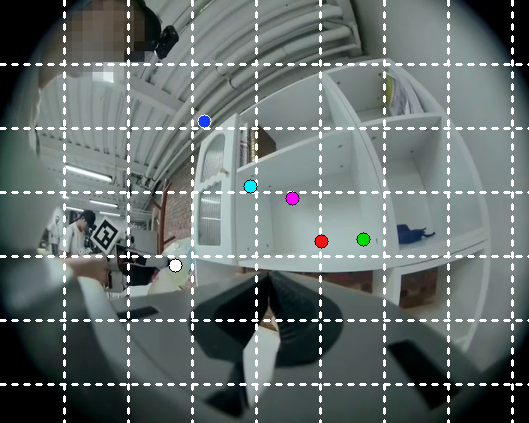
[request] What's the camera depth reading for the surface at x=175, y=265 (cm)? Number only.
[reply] 25.3
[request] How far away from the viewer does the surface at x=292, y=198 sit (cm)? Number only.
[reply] 55.8
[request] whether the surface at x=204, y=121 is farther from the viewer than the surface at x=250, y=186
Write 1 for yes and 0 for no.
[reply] 1
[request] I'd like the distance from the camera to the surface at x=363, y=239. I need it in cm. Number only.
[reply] 37.6
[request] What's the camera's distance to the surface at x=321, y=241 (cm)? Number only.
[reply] 46.3
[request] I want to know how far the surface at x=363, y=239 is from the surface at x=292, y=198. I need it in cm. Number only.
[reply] 33.7
